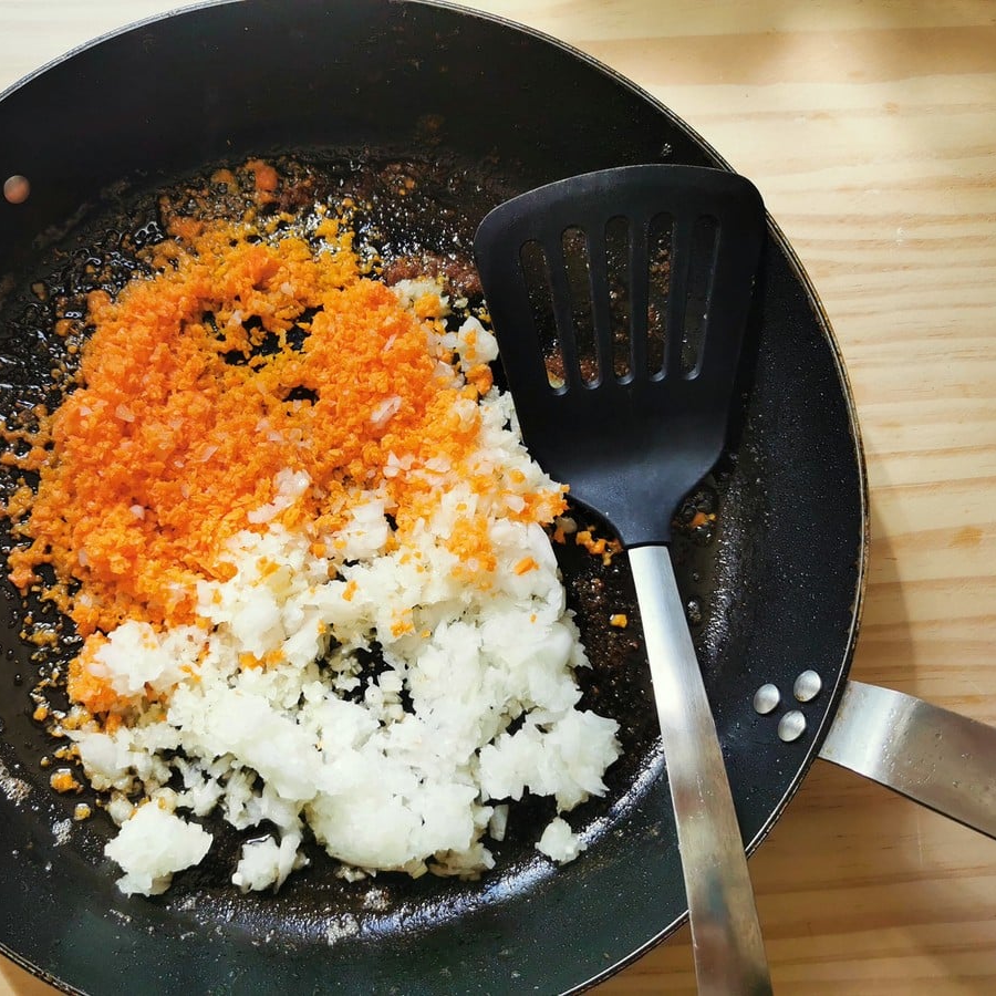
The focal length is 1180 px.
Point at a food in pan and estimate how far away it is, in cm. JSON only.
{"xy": [300, 553], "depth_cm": 34.8}
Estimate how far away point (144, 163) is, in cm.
39.2
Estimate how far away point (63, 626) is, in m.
0.367
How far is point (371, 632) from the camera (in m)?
0.356
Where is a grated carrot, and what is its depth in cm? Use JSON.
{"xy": [235, 426], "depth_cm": 35.6}
